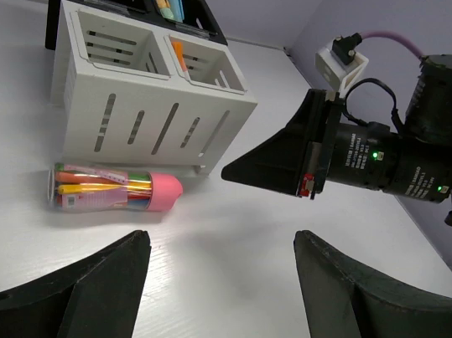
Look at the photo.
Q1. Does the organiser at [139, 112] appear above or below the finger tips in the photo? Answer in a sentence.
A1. The organiser at [139, 112] appears above the finger tips in the photo.

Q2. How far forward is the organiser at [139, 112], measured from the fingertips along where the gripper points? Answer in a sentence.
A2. Ignoring sideways offset, the organiser at [139, 112] is ahead of the fingertips along the approach axis by 185 mm.

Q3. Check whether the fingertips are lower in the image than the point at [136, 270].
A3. No.

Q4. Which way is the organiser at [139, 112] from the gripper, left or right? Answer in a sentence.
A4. With respect to the fingers, the organiser at [139, 112] is located on the left.

